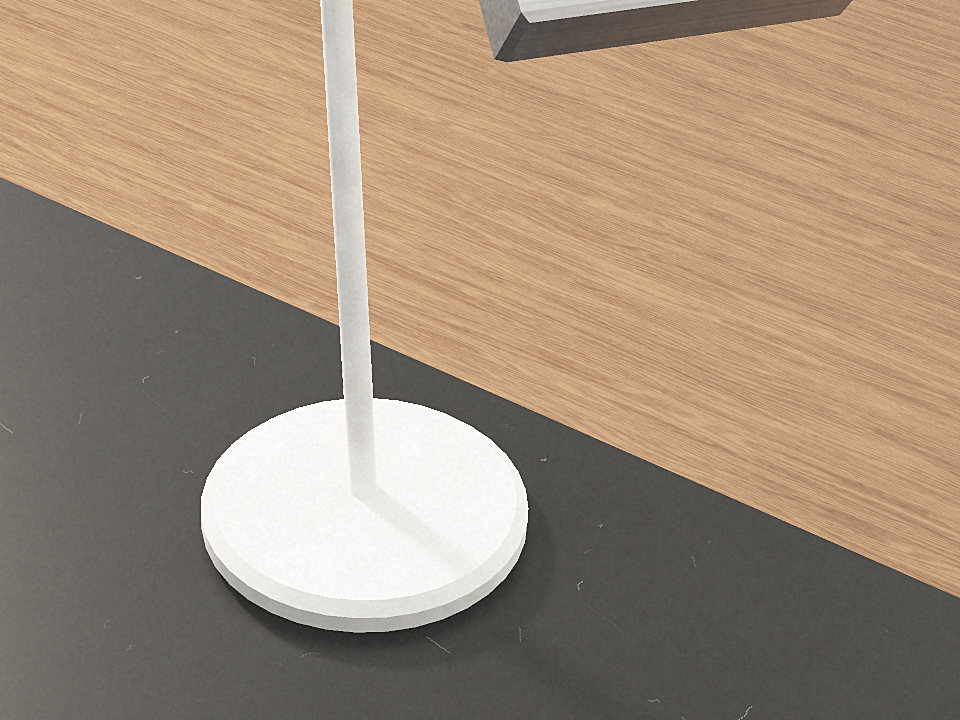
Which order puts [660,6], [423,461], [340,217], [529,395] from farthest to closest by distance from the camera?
[529,395]
[423,461]
[340,217]
[660,6]

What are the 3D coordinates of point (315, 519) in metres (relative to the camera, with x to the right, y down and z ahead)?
(-0.068, 0.066, 0.879)

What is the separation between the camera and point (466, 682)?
32.84 inches

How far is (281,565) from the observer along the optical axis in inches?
33.71

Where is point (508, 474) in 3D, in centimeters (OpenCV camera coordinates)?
(1.2, 4.9, 90.7)

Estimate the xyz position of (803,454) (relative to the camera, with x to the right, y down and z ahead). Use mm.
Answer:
(345, 101, 2262)

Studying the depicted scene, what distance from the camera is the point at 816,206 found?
2.644 meters

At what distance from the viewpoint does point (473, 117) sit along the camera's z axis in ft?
9.115

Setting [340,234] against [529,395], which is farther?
[529,395]

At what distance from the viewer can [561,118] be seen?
2785mm

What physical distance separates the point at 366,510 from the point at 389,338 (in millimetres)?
1512

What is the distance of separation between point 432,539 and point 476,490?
36mm

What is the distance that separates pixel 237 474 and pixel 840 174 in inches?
75.34

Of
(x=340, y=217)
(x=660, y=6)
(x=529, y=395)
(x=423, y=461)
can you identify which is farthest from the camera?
(x=529, y=395)

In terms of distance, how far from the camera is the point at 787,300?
248.3 cm

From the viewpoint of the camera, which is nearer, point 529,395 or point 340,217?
point 340,217

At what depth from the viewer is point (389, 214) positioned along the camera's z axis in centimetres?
259.0

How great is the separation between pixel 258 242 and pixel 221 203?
96 millimetres

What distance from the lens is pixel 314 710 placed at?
0.819 metres

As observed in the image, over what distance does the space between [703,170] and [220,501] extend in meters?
1.881

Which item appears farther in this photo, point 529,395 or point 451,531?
point 529,395

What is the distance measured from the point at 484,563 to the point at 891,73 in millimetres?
2182

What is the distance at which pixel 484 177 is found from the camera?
2665 millimetres
